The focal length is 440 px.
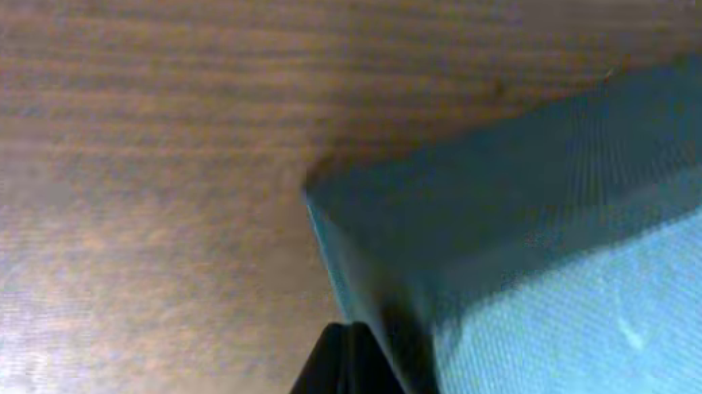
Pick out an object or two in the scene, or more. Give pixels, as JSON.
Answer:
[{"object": "container", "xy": [566, 243]}]

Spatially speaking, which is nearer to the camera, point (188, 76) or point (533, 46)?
point (188, 76)

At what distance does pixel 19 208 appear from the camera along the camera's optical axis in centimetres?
11.2

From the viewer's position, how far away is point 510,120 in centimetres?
14.3

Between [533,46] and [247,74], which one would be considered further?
[533,46]

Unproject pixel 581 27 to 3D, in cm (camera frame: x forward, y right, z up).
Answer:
(14.3, 7.6, 5.6)

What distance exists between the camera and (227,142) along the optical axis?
0.122 m

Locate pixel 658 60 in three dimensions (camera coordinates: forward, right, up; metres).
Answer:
(0.153, 0.109, 0.049)

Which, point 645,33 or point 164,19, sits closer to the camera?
point 164,19

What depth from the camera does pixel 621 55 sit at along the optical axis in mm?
149

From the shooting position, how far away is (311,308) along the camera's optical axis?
0.451 ft

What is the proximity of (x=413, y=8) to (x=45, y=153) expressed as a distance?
108 millimetres

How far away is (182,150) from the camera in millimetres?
119

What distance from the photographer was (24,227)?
11.3 cm

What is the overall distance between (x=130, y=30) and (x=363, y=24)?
62mm

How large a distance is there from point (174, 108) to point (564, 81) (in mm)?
123

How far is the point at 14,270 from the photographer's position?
0.114m

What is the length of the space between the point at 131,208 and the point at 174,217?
11mm
